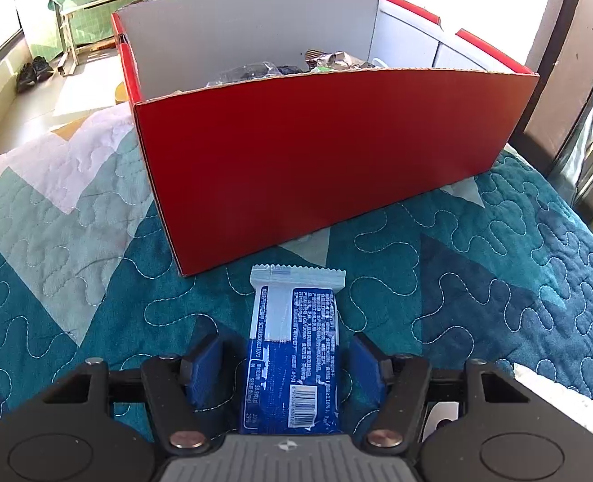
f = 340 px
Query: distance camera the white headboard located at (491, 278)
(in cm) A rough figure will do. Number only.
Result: No white headboard in view.
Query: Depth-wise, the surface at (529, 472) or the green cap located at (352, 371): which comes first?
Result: No green cap in this image.
Query: How far back from the lens is the surface at (315, 355)? (in cm) A rough figure will do. Number only.
Result: 14
